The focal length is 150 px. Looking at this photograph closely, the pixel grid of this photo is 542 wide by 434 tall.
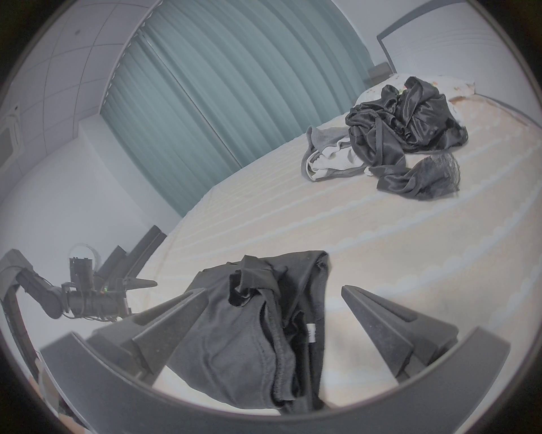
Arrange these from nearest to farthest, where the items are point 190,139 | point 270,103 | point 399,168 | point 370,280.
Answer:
point 370,280 < point 399,168 < point 270,103 < point 190,139

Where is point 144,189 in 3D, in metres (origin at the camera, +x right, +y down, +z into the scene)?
(-2.076, -0.464, 1.931)

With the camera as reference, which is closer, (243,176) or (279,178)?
(279,178)

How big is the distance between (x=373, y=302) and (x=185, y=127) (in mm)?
1961

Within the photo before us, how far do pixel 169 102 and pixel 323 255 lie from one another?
205.3 cm

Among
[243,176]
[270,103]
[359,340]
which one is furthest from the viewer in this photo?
[270,103]

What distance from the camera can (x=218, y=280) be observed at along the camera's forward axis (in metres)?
0.236

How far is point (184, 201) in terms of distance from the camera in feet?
6.741

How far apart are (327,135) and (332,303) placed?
35.1cm

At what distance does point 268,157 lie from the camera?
0.986m

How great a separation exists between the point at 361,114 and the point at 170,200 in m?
2.583

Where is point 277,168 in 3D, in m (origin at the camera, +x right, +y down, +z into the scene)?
(0.033, -0.218, 0.635)

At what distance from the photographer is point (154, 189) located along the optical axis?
2.047 metres

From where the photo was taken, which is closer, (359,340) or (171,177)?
(359,340)

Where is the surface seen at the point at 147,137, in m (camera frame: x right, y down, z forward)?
(-1.650, -1.070, 1.439)

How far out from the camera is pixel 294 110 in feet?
3.790

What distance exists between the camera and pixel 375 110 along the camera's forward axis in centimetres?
23.3

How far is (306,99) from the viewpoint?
3.517 feet

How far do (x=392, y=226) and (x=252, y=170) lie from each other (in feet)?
3.022

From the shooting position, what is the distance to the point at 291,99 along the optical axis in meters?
1.094

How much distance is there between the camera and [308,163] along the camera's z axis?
1.141 feet

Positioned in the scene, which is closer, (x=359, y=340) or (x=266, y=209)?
(x=359, y=340)

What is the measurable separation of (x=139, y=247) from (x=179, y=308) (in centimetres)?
250.7
